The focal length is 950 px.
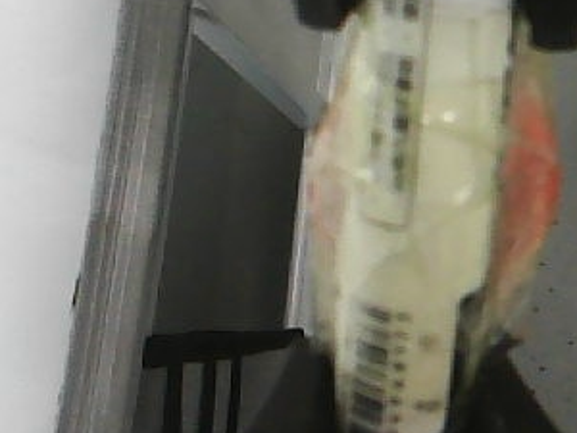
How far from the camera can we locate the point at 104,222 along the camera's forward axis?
270 millimetres

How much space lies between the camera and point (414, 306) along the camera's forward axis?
93 millimetres

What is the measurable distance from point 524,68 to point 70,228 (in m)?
0.196

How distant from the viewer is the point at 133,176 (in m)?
0.274

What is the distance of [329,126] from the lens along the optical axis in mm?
97

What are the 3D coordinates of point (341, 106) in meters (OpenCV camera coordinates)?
(0.005, -0.011, 0.093)

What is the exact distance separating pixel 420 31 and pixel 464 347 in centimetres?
3.4

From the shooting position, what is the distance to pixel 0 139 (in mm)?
253

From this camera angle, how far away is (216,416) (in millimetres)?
457

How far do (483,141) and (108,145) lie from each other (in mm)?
198

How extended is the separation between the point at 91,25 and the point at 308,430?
7.91 inches

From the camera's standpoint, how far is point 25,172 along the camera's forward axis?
0.844 ft

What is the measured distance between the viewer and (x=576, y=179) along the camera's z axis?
1018 mm

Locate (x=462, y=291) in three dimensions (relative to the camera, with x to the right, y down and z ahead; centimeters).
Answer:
(1.7, 0.7, 9.4)

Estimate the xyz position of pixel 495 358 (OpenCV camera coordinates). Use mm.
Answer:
(23, 16, 105)

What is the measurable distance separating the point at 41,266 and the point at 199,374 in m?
0.182

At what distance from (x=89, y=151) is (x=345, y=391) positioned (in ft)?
0.600

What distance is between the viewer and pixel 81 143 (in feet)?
0.878
